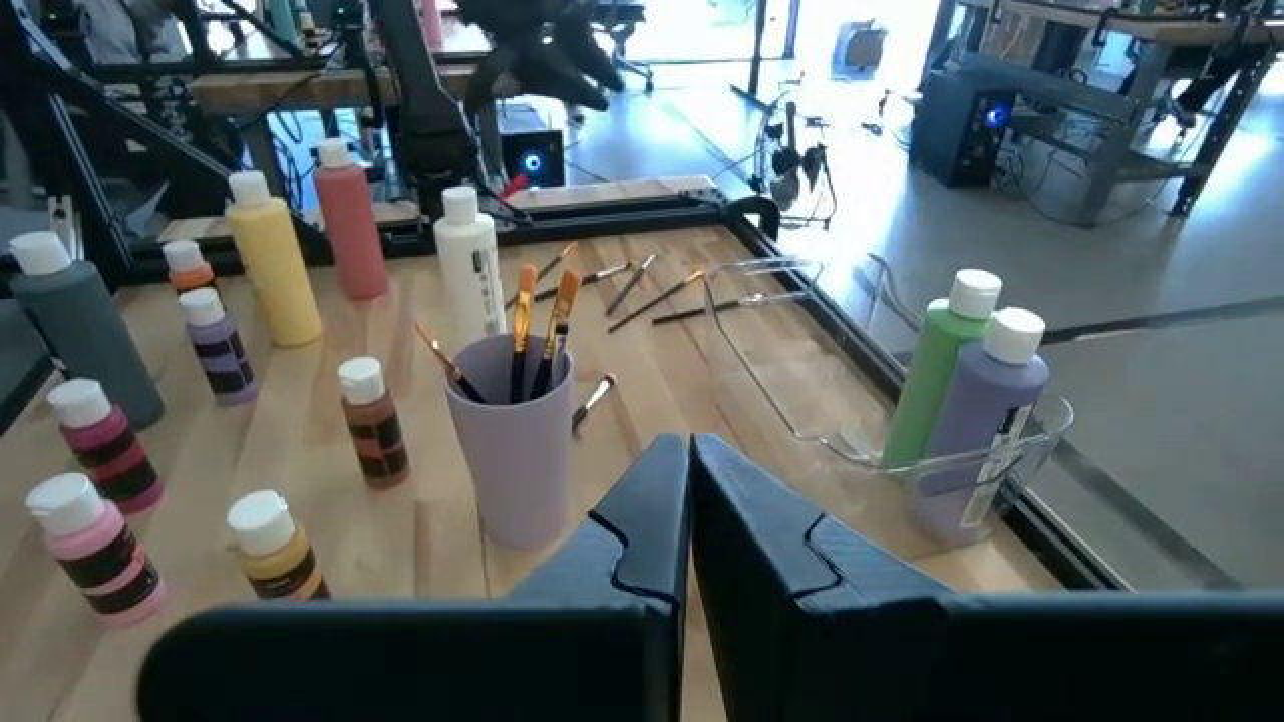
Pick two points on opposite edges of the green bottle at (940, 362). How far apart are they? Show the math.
Physical span ≈ 14.1 cm
Opposite edges: (904, 464), (974, 270)
Span in pixels = √((974 - 904)² + (464 - 270)²) = 206 px
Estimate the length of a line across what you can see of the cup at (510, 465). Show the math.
Physical span ≈ 14.1 cm
Opposite edges: (510, 335), (510, 546)
Span in pixels = 546 - 335 = 211 px
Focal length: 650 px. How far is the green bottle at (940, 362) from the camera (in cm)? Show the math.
Depth = focal length × physical span / span in pixels = 650 × 14.1 / 206 = 44.5 cm
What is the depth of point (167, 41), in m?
1.644
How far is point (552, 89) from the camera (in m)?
0.556
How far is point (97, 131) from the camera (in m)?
0.686
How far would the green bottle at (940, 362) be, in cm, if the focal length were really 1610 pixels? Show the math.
Depth = focal length × physical span / span in pixels = 1610 × 14.1 / 206 = 110.2 cm
